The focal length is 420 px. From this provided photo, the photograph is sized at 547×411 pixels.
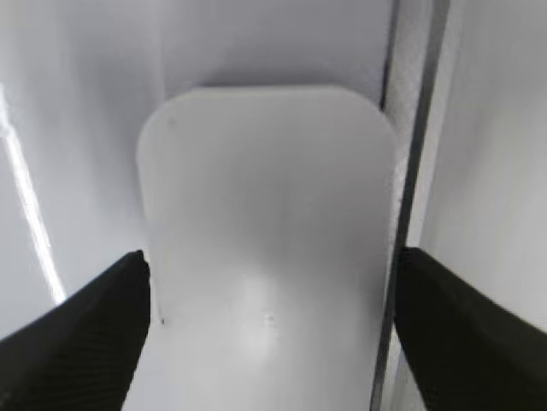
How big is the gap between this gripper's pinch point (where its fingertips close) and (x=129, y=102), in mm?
65

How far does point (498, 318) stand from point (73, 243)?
0.130m

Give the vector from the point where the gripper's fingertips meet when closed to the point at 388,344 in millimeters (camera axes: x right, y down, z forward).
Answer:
(46, 36, 46)

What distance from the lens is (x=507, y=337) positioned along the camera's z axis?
0.074 m

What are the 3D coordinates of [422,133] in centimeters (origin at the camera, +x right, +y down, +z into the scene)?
(4.4, -1.7, 12.7)

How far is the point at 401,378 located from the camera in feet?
0.592

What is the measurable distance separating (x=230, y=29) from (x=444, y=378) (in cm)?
9.8

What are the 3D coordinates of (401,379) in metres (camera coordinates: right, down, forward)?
(0.054, 0.081, 0.181)

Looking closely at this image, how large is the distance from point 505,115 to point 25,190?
5.92 inches

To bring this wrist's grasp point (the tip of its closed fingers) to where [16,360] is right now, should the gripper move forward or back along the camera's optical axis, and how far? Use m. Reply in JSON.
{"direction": "back", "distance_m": 0.051}

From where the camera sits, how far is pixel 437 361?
0.310ft

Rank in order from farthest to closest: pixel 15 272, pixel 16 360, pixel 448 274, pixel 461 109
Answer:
pixel 15 272 > pixel 461 109 > pixel 448 274 > pixel 16 360

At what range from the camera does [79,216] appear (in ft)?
0.460

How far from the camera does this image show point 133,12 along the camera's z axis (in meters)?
0.110

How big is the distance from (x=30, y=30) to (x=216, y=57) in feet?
0.162

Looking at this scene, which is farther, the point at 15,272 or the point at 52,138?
the point at 15,272

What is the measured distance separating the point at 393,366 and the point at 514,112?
111 mm

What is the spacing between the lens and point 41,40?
113 millimetres

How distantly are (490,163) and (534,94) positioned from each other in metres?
0.023

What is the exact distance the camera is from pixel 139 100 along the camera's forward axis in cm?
12.1

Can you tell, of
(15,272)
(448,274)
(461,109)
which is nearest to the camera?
(448,274)

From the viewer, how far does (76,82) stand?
119mm

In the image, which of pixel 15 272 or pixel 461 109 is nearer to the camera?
pixel 461 109

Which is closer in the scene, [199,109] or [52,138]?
[199,109]

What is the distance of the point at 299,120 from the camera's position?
0.103 m

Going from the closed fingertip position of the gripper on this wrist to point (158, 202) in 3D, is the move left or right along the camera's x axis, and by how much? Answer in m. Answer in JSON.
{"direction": "left", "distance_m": 0.030}

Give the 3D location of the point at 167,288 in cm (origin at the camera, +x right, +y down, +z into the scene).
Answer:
(-3.2, 2.9, 12.5)
